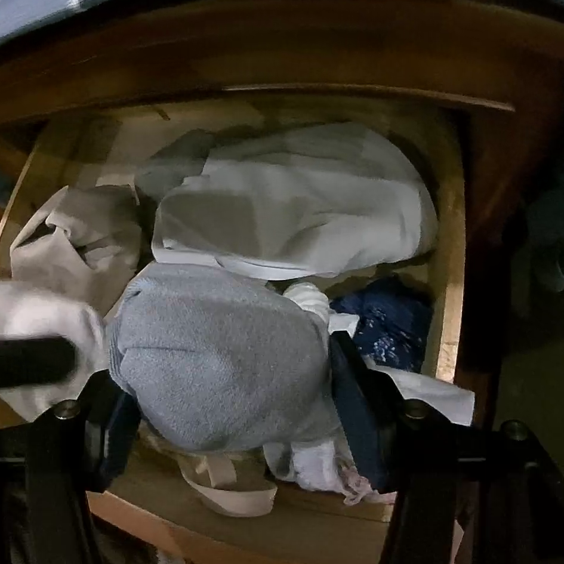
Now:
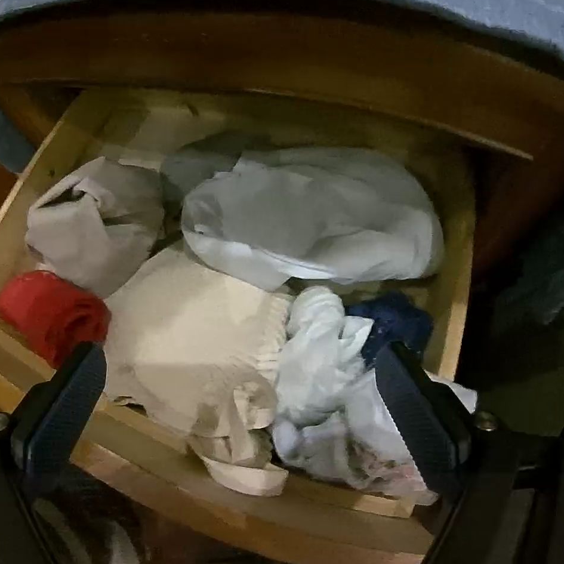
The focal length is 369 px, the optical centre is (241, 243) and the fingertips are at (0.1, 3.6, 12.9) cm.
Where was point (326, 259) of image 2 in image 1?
[302, 255]
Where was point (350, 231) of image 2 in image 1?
[326, 220]
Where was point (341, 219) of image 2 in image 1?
[316, 208]
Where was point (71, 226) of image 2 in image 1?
[47, 260]
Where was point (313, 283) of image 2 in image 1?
[293, 282]
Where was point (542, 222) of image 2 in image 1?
[539, 177]
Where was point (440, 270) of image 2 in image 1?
[435, 246]
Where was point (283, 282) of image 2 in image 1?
[263, 286]
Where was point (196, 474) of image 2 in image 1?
[183, 503]
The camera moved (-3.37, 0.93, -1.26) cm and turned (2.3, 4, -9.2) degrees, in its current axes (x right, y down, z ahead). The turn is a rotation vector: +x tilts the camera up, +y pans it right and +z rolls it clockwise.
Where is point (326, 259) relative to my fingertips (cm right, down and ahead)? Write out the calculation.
Same point in image 1: (302, 255)
Lens distortion: small
Without the rotation = (302, 255) rotated by (-2.3, -4, 9.2) degrees = (272, 277)
Parallax in x = 272 - 326 = -54 px
Pixels from centre = 272 - 241 = 31 px
Depth = (focal length * move right - pixels from centre * move ahead) / parallax = (369 * (-3.37) - 31 * (-1.26)) / (-54) = (-1243.53 - (-39.06)) / (-54) = -1204.47 / (-54) = 22.3 cm
Right of the camera = (x - centre x) * depth / focal length = (326 - 241) * 22.3 / 369 = 5.1 cm
Down from the camera = (y - centre y) * depth / focal length = (259 - 243) * 22.3 / 369 = 1.0 cm
Offset = (right, down, depth) - fingertips = (5.1, 1.0, 22.3) - (0.1, 3.6, 12.9) = (5.0, -2.6, 9.4) cm
If I closed now, would that point be between the fingertips? no
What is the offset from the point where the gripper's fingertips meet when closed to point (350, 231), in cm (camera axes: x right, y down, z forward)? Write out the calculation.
Same point in image 1: (326, 220)
Lens distortion: small
Without the rotation = (326, 220) rotated by (-2.3, -4, 9.2) degrees = (301, 247)
Parallax in x = 301 - 350 = -49 px
Pixels from centre = 301 - 241 = 60 px
Depth = (focal length * move right - pixels from centre * move ahead) / parallax = (369 * (-3.37) - 60 * (-1.26)) / (-49) = (-1243.53 - (-75.6)) / (-49) = -1167.93 / (-49) = 23.8 cm
Right of the camera: about 7.2 cm
Down from the camera: about -0.8 cm
Offset = (right, down, depth) - fingertips = (7.2, -0.8, 23.8) - (0.1, 3.6, 12.9) = (7.1, -4.4, 10.9) cm
If I closed now, would that point be between the fingertips? no
